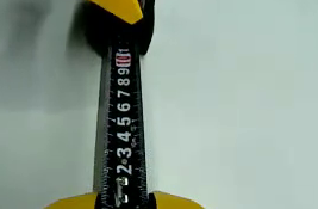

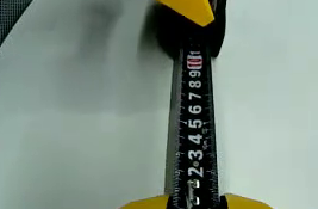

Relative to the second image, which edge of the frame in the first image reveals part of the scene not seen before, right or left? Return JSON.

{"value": "right"}

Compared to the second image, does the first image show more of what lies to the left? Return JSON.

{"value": "no"}

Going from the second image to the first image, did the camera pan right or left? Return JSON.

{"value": "right"}

